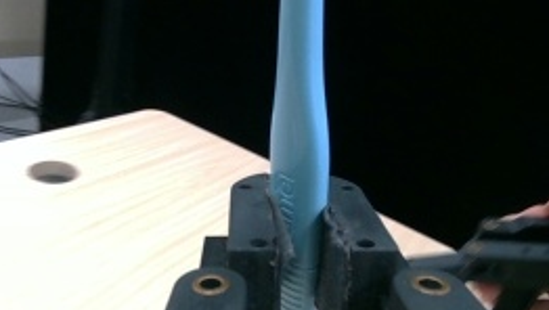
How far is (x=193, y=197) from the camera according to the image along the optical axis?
1.636 feet

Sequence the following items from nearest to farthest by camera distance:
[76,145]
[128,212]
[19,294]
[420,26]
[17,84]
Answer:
[19,294] → [128,212] → [76,145] → [420,26] → [17,84]

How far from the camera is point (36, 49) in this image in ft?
5.67

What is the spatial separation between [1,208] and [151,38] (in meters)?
1.16

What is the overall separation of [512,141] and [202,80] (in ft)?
2.87

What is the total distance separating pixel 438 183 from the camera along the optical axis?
120.4 cm

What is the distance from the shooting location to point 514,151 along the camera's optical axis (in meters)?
1.12

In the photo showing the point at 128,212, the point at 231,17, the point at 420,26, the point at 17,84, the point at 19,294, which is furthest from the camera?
the point at 17,84

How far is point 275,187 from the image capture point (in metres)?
0.09

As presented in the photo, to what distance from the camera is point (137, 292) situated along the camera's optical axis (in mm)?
346

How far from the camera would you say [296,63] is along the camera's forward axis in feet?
0.28

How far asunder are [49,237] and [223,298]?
1.191 ft

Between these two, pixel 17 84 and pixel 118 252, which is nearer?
pixel 118 252

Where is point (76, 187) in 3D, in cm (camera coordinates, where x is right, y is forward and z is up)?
(-20.3, 45.6, -3.3)

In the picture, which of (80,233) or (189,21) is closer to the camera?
(80,233)

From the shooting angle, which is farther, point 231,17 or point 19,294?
point 231,17

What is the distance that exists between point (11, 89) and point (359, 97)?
1.44 m

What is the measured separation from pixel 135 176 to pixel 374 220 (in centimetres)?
45.5

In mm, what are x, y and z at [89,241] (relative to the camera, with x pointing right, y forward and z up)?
(-162, 386, -76)

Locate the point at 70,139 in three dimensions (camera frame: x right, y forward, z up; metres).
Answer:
(-0.250, 0.546, 0.019)

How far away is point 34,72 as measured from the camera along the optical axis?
1.75 meters

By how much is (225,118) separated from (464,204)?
2.368ft

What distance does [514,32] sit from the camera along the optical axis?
107.1 cm
